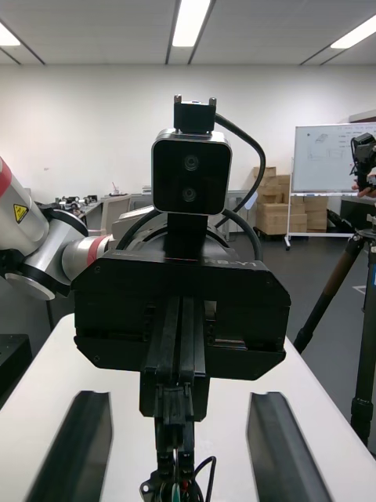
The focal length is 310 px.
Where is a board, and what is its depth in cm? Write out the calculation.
Pixel: (317, 158)
Edges: (334, 125), (334, 191)
Apparent span = 191 - 125 = 66 px
Real span: about 87.9 cm
Distance from the camera = focal length * real span / apparent span = 310 * 87.9 / 66 = 412.9 cm
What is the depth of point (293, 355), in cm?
82.9
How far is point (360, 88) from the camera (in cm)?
484.7
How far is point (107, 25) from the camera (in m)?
3.484
